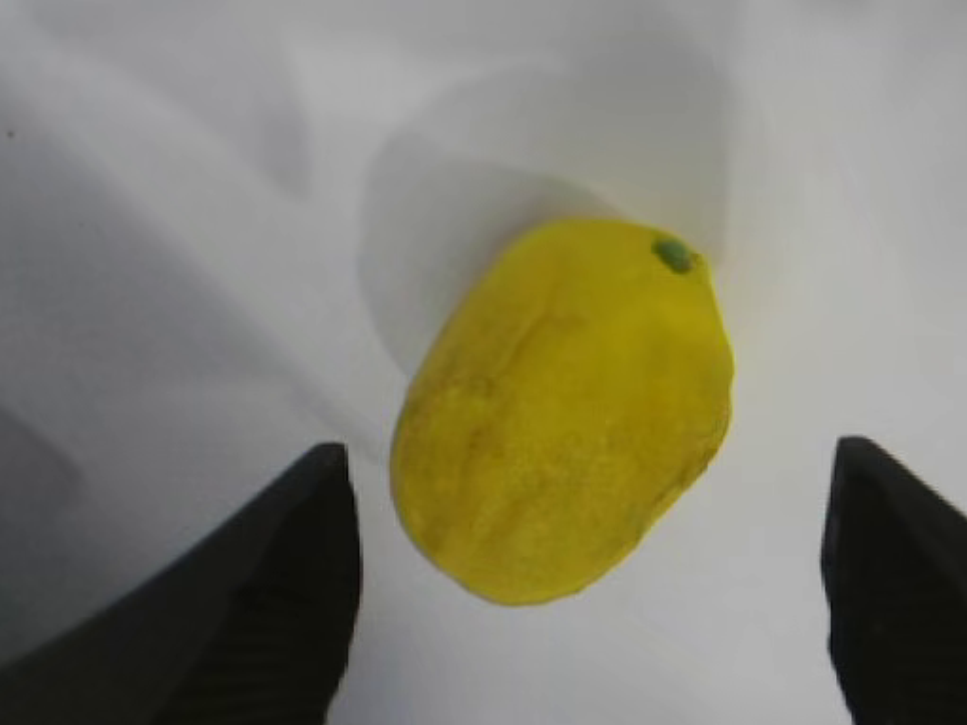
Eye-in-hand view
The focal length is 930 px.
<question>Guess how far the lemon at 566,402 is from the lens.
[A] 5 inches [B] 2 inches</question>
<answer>A</answer>
